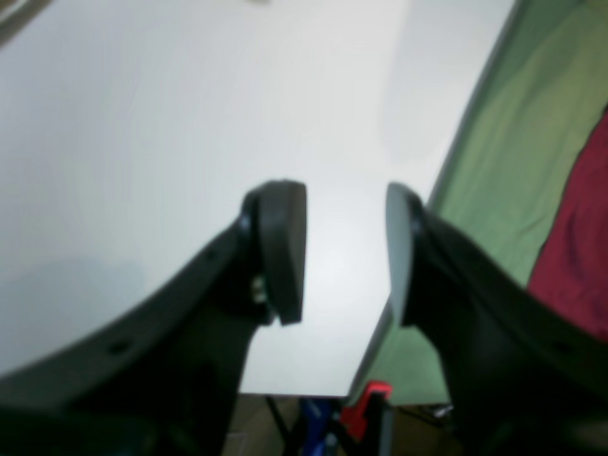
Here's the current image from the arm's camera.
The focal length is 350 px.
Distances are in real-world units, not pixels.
A straight line from point (x=503, y=170) to point (x=184, y=71) would be 29.7 cm long.
Seen from the camera, of point (x=184, y=71) and point (x=427, y=178) the further one is point (x=427, y=178).
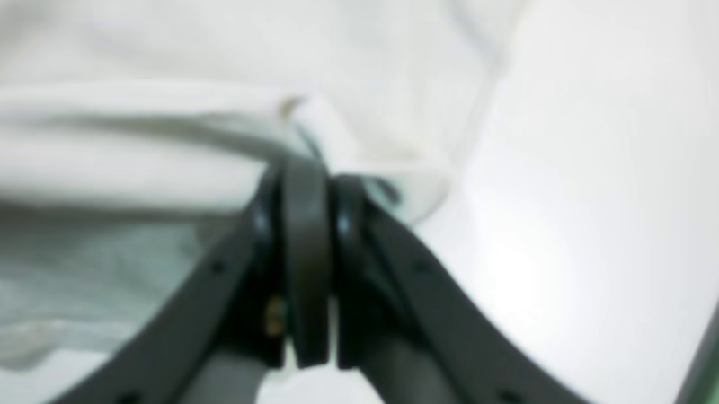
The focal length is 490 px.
A straight line from point (x=525, y=282) to point (x=541, y=37) would be 10.8 cm long.
Seen from the camera, of point (x=525, y=282) and point (x=695, y=381) the further one is point (x=695, y=381).
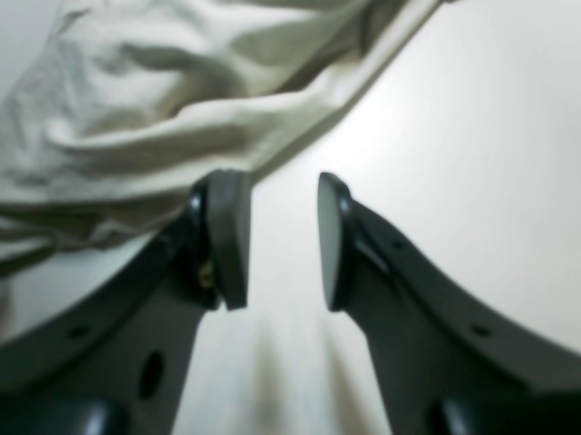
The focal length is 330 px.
A straight line from point (x=239, y=406) to point (x=318, y=44) would be 20.4 cm long.
